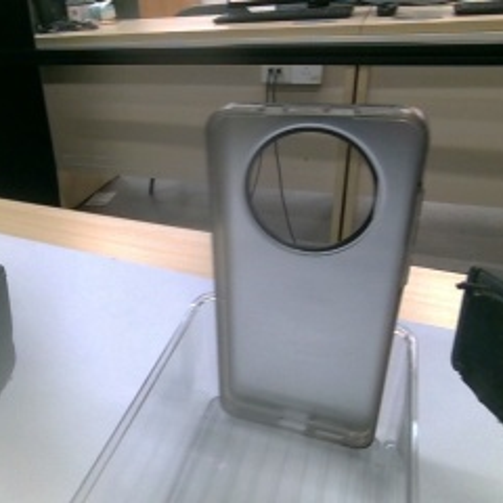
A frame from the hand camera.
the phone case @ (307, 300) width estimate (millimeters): 79
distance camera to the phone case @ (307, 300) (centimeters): 20
